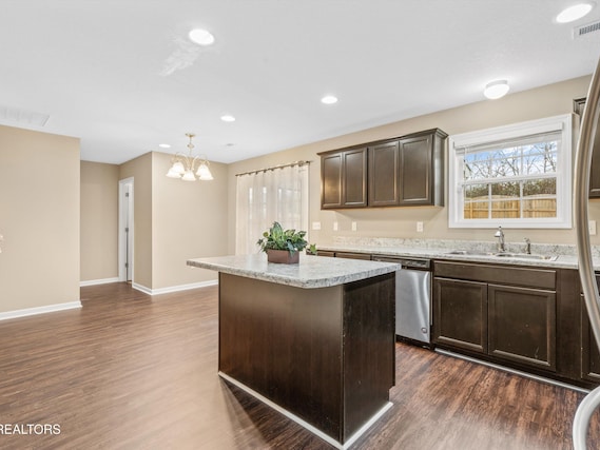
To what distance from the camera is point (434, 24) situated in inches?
82.1

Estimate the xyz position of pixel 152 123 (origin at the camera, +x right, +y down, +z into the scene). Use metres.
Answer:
(-1.86, -1.27, 4.03)

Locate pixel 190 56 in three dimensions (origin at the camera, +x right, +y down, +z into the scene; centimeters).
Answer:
(-85, -130, 247)

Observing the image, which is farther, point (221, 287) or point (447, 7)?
point (221, 287)

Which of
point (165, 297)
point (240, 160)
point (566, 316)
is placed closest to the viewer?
point (566, 316)

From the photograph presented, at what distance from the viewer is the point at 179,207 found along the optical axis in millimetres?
5838

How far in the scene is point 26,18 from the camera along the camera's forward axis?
203 centimetres

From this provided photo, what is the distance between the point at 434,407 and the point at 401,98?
2.77 m

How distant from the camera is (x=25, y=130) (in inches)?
167

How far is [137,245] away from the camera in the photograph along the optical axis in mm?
5923

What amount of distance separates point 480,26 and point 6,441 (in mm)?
3812

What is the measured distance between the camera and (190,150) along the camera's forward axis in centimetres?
512

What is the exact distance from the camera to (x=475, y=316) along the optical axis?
2.76 m

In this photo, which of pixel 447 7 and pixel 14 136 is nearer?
pixel 447 7

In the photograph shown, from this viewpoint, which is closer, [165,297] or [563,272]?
[563,272]

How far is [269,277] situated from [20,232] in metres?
4.28

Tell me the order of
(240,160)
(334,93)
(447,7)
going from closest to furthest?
1. (447,7)
2. (334,93)
3. (240,160)

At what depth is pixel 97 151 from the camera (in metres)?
5.48

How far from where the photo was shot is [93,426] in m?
1.94

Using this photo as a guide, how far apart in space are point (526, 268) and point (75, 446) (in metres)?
3.24

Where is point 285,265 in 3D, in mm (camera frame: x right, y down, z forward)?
(-100, 269, 2145)

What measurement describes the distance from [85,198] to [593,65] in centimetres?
751

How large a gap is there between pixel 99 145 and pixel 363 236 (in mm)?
4376
